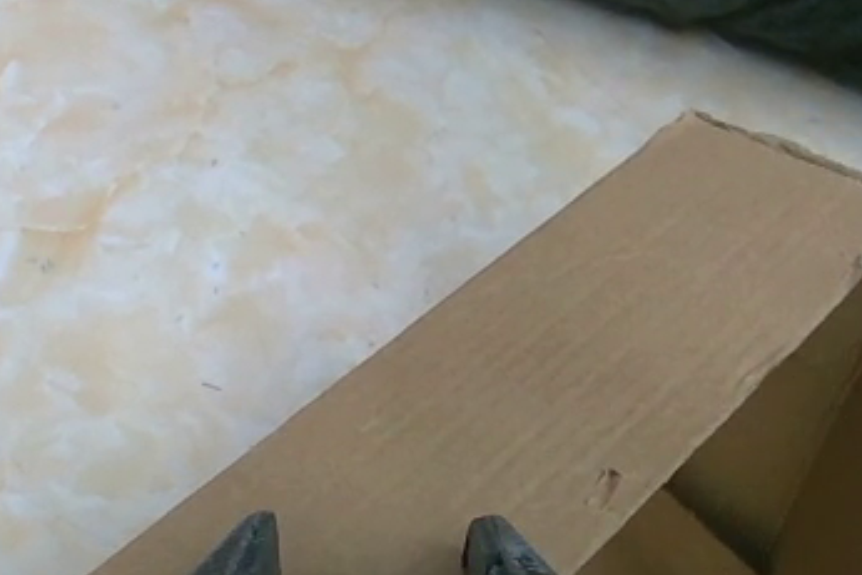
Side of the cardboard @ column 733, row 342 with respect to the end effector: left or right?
Right
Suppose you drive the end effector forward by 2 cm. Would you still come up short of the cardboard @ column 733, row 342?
Yes
